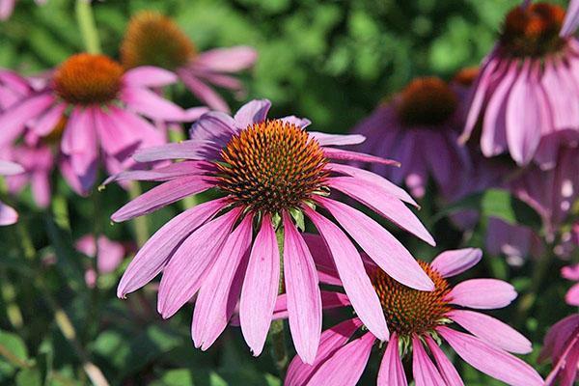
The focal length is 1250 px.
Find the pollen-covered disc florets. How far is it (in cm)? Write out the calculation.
Pixel: (272, 167)
Edges: (218, 172), (326, 162)
Apparent size = sqrt((326 - 218)^2 + (172 - 162)^2) = 108 px
Real size: about 3.4 cm
Depth = focal length * real size / apparent size = 1250 * 3.4 / 108 = 39.4 cm
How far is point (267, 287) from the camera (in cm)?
35.8
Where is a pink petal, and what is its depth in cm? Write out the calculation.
Pixel: (302, 293)
Edges: (285, 212), (310, 363)
Apparent size = sqrt((310 - 285)^2 + (363 - 212)^2) = 153 px
Real size: about 4.4 cm
Depth = focal length * real size / apparent size = 1250 * 4.4 / 153 = 35.9 cm
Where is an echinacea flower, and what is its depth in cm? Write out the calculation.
Pixel: (264, 205)
Edges: (114, 213), (432, 239)
Apparent size = sqrt((432 - 114)^2 + (239 - 213)^2) = 319 px
Real size: about 9.5 cm
Depth = focal length * real size / apparent size = 1250 * 9.5 / 319 = 37.2 cm
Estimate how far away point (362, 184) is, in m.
0.38
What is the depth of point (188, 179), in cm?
38.7
